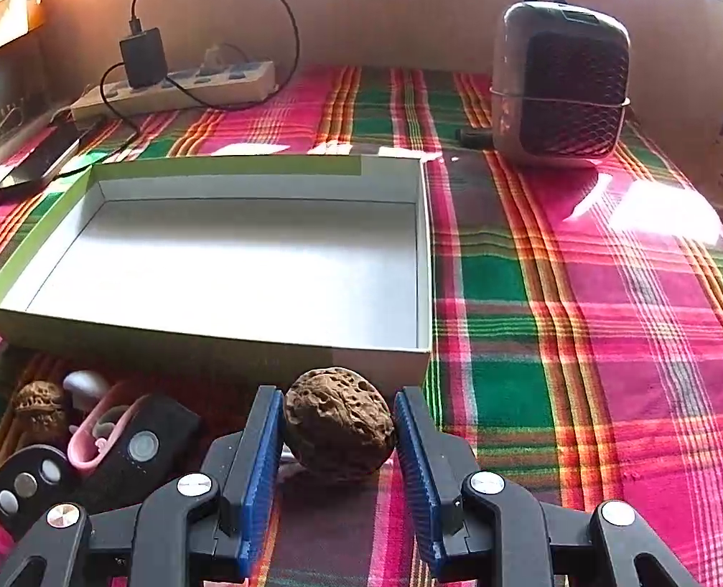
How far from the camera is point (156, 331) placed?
0.559 feet

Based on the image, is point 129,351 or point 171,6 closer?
point 129,351

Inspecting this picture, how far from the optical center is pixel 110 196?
0.964 feet

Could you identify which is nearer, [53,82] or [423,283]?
[423,283]

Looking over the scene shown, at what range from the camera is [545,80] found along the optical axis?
10.68 inches

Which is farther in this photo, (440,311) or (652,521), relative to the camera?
(440,311)

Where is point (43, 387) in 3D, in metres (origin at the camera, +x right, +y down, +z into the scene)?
(-0.144, 0.044, 0.160)

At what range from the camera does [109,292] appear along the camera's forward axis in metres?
0.231

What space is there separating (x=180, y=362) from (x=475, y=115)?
35.9 cm

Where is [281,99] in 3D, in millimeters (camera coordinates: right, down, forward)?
(-84, -207, 434)

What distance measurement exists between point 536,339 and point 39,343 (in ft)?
0.863

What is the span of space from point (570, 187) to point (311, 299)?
22.6 cm

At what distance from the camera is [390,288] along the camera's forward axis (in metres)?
0.234

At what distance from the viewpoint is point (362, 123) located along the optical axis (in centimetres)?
38.5

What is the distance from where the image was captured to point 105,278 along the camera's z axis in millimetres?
240

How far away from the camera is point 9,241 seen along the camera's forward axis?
274 mm

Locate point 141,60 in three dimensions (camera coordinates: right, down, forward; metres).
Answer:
(-0.249, -0.270, 0.412)

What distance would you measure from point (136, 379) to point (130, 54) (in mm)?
417

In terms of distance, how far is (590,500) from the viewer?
151 millimetres

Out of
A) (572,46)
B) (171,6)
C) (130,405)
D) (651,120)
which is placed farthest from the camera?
(651,120)

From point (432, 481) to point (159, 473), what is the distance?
11.0 cm

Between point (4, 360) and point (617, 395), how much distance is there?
1.093ft

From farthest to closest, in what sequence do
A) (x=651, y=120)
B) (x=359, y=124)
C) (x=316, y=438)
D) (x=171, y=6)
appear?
1. (x=651, y=120)
2. (x=171, y=6)
3. (x=359, y=124)
4. (x=316, y=438)
